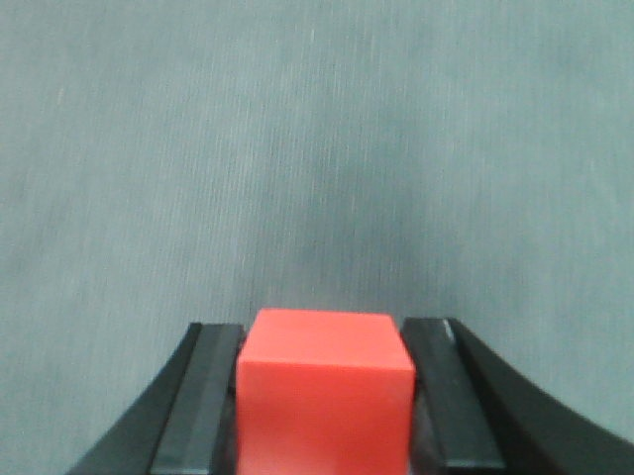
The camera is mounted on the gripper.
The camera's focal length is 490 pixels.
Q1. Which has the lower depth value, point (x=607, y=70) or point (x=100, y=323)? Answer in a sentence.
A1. Of point (x=607, y=70) and point (x=100, y=323), the shallower in depth is point (x=100, y=323).

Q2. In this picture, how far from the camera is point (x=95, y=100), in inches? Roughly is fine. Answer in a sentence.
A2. The camera is separated from point (x=95, y=100) by 10 in.

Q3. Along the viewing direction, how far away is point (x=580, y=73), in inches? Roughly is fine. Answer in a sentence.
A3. The camera depth at point (x=580, y=73) is 11 in.

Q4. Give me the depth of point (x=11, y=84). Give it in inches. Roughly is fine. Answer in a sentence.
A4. From where the picture was taken, point (x=11, y=84) is about 10 in away.

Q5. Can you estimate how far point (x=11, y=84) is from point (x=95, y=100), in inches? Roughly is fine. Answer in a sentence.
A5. The distance separating point (x=95, y=100) and point (x=11, y=84) is roughly 2 in.

